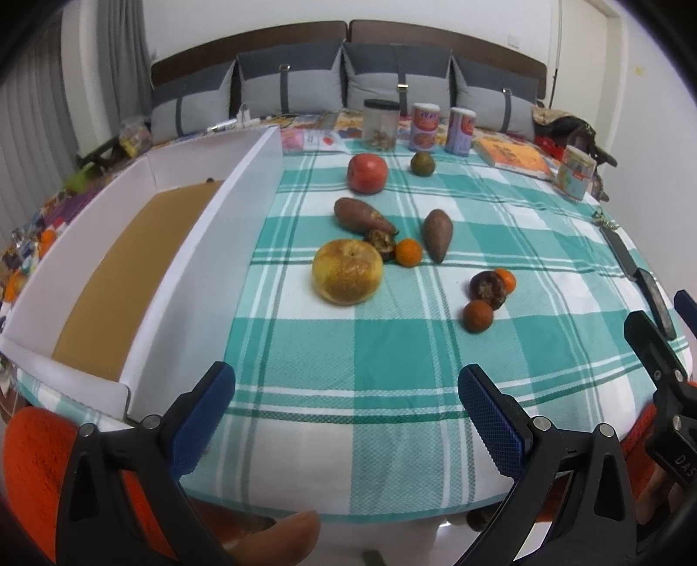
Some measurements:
Out of the white box located at (205, 243) and the point at (153, 385), closest to the camera is the point at (153, 385).
The range from the camera to the green checked tablecloth located at (391, 348) is 234 mm.
Comparing the red apple located at (366, 173) with the dark fruit located at (381, 239), the object at greater depth is the red apple.
Comparing the big yellow fruit located at (348, 271) with the green citrus located at (422, 163), the object at greater depth is the green citrus.
Comparing the point at (477, 76) with the point at (553, 299), the object at greater depth is the point at (477, 76).
As the crow flies, the green checked tablecloth located at (391, 348) to the white box located at (205, 243) is 182 mm.
The direct distance between the dark fruit located at (381, 239) and the point at (218, 74) works out to 1523 mm.
Looking through the camera, the point at (218, 74) is about 1009 mm away.
